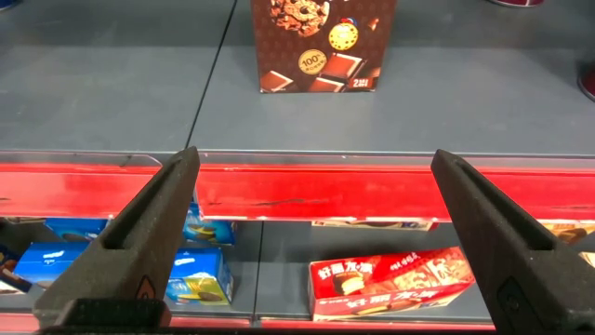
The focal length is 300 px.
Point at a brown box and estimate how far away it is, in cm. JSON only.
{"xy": [320, 46], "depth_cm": 20.3}
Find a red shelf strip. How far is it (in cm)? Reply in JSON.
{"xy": [316, 190], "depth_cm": 19.3}
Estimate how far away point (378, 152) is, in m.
0.19
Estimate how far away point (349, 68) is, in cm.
21.6
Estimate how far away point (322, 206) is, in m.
0.20
